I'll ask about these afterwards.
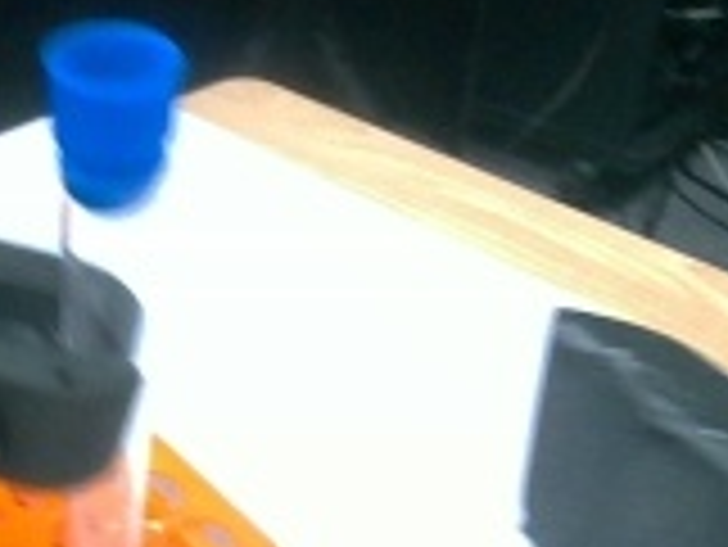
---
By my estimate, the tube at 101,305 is 13.2 cm from the camera.
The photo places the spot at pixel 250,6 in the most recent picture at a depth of 162.4 cm.
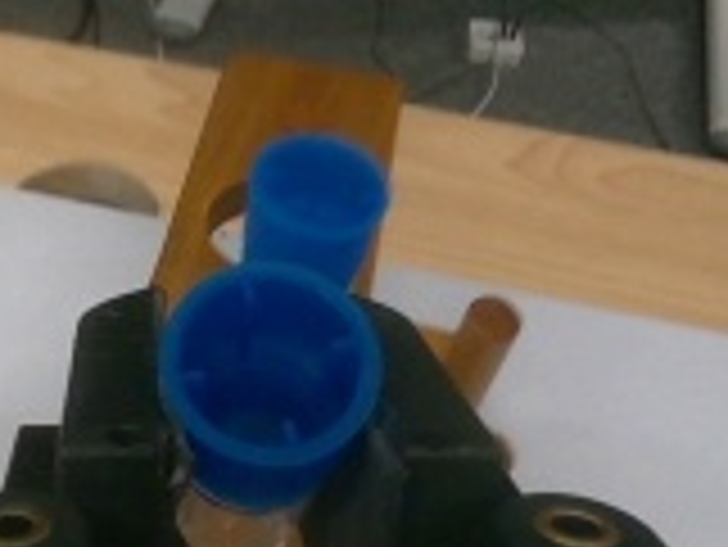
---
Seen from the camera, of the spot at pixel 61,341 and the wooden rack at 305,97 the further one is the spot at pixel 61,341.
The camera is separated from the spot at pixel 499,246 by 32.6 cm.
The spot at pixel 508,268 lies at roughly 32.0 cm from the camera.
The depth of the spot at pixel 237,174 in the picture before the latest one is 52.1 cm.
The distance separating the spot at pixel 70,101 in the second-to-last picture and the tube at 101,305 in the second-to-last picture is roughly 3.2 cm.
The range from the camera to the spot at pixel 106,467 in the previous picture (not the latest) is 14.0 cm.
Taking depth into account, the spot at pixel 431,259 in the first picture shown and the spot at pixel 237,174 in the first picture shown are 12.0 cm apart.
